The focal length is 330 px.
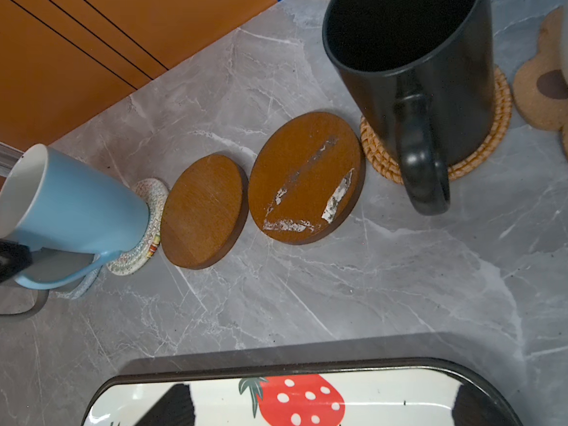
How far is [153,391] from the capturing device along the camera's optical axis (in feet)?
0.959

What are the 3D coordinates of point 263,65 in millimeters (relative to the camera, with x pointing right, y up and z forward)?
(-19, 152, 370)

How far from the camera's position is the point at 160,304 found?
0.339 m

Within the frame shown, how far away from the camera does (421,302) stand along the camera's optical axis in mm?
198

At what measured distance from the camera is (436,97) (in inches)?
5.93

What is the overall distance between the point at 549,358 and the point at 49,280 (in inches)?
15.13

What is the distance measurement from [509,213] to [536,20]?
5.29 inches

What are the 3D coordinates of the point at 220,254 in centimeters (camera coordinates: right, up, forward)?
(-5.4, -3.5, 30.7)

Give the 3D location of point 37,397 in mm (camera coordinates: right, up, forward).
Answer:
(-271, -194, 410)

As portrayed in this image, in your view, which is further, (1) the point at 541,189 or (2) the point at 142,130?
(2) the point at 142,130

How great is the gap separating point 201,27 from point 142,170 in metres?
0.198

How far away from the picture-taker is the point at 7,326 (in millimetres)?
511

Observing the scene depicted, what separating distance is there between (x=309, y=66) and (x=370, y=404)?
28.0cm

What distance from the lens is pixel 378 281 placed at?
218mm

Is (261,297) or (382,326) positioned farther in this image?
(261,297)

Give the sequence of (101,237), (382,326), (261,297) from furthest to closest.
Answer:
(101,237) > (261,297) > (382,326)

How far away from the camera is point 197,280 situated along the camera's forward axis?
0.321 meters

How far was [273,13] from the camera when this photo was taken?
0.392 meters

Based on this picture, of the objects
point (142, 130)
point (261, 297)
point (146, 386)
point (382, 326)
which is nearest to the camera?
point (382, 326)

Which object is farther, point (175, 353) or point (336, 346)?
point (175, 353)

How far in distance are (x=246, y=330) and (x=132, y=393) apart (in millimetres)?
121

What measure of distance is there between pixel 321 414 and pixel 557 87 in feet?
0.796

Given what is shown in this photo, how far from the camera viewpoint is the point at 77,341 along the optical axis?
0.401m
